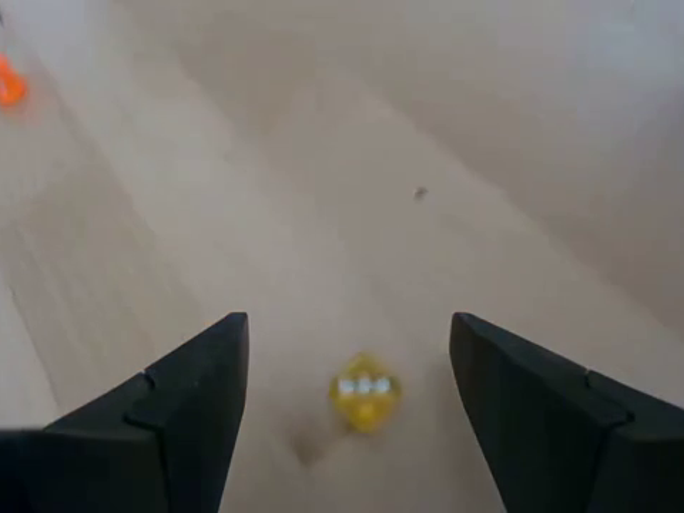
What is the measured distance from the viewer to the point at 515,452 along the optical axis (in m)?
0.083

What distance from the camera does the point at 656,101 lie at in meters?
0.158

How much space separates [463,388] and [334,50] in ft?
0.452

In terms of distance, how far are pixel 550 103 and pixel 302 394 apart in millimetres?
126

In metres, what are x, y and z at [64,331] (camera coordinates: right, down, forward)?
(-0.083, 0.023, 0.134)

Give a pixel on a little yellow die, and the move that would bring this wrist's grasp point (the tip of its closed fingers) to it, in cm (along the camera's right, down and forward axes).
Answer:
(364, 395), offset (0.2, 1.7, 0.8)

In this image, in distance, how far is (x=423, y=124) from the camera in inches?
6.31

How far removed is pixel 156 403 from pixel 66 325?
9.4 cm

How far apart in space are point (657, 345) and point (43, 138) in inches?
8.41

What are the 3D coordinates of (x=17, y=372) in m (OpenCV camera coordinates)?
(-0.095, 0.034, 0.129)

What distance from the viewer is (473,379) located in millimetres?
98

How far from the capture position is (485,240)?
0.456ft

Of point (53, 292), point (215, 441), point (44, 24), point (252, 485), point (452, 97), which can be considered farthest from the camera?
point (44, 24)

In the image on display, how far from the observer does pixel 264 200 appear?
0.151 meters

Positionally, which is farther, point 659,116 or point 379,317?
point 659,116

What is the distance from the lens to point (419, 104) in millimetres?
165

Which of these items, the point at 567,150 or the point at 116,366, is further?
the point at 567,150

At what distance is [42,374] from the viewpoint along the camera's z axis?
0.129 m
